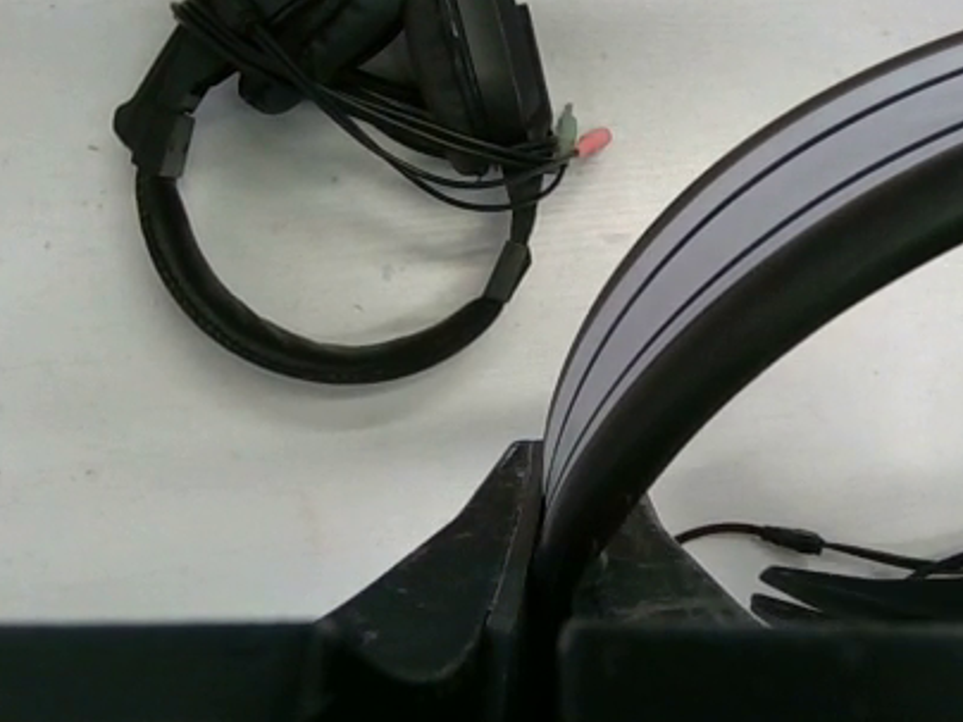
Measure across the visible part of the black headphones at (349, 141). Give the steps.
Actual span ~ 16.4 cm
Edge pixels: (146, 243), (536, 48)
Span in pixels = sqrt((536 - 146)**2 + (243 - 48)**2) = 436 px
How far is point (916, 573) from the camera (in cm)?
45.6
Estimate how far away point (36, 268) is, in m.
0.371
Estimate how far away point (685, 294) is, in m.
0.092
